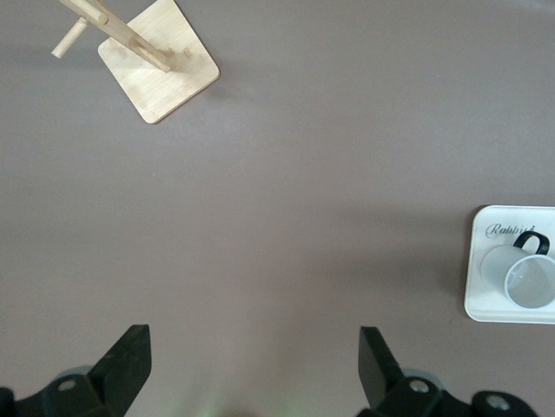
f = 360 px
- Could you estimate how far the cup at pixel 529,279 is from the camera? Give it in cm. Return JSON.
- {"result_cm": 60.5}
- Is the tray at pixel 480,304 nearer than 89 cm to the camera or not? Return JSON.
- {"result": true}
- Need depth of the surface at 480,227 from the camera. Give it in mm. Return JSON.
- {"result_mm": 645}
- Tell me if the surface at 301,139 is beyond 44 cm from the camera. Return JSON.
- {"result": true}
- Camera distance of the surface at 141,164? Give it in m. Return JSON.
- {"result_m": 0.653}
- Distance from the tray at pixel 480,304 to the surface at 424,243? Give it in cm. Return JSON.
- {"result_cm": 16.0}
